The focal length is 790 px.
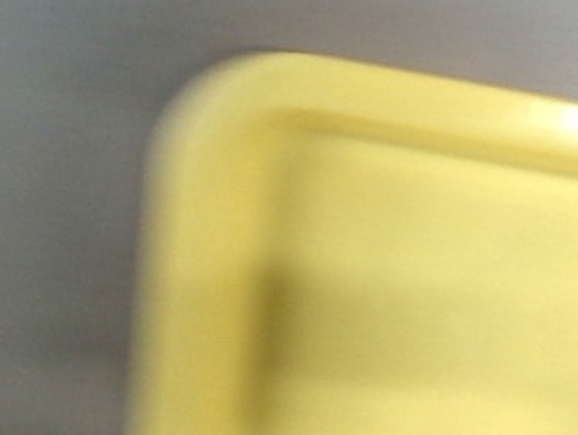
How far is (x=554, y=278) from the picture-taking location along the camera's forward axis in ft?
0.78

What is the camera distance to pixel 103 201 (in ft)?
0.85

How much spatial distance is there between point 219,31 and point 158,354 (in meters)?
0.10

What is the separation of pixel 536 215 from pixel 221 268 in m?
0.10

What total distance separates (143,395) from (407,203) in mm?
98

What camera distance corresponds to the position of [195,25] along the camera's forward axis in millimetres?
242

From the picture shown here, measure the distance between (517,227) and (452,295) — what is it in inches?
1.17

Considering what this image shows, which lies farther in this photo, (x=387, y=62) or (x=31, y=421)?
(x=31, y=421)

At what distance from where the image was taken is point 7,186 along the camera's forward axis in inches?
10.47

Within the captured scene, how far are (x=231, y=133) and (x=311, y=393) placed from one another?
0.09m

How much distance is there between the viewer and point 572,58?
22.1 centimetres

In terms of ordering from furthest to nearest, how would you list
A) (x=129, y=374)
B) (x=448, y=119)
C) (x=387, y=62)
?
(x=129, y=374) > (x=387, y=62) > (x=448, y=119)

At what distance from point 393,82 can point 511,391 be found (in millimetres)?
109

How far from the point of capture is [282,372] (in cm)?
26.1

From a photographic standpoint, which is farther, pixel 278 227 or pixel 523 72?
pixel 278 227

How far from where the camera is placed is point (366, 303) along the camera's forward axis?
250mm

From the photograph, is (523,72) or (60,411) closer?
(523,72)

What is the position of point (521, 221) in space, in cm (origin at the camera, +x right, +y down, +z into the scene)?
(7.1, 0.1, 23.5)

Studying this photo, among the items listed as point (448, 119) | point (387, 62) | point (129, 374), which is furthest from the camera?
point (129, 374)

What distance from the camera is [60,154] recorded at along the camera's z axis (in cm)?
26.0

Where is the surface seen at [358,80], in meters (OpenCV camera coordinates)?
(0.019, -0.036, 0.211)

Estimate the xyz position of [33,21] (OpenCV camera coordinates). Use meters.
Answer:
(-0.074, -0.058, 0.253)

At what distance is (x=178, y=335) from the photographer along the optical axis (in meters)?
0.24
